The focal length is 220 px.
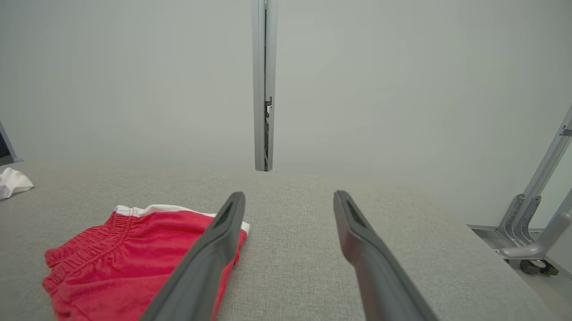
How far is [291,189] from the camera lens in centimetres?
40.6

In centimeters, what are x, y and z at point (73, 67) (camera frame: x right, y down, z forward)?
(-59.8, -25.9, 59.6)

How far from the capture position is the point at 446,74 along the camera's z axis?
0.595m

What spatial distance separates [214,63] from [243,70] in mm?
80

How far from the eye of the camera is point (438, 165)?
2.269 feet

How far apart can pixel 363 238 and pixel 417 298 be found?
2.3 cm

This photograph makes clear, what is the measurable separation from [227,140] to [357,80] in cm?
41.1

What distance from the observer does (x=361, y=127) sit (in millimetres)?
648

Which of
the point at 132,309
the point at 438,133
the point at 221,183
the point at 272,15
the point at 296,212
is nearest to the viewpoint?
the point at 132,309

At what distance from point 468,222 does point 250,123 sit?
84.6cm

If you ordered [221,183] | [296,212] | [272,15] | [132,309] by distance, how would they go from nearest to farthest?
[132,309]
[296,212]
[221,183]
[272,15]

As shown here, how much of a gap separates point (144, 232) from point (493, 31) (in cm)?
88.8

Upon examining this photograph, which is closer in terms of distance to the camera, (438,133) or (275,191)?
(275,191)

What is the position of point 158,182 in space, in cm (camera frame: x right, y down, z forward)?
(-22.7, 4.2, 39.3)

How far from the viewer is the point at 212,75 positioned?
0.600 metres

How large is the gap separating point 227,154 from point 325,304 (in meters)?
0.534

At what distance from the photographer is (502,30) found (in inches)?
21.80

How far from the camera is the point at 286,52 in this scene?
58.0 centimetres

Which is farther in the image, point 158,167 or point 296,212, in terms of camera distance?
point 158,167

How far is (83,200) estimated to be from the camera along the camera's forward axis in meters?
0.332

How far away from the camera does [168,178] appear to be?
411 mm

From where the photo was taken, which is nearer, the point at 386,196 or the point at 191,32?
the point at 386,196

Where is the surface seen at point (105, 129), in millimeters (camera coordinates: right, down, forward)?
(-552, -90, 661)
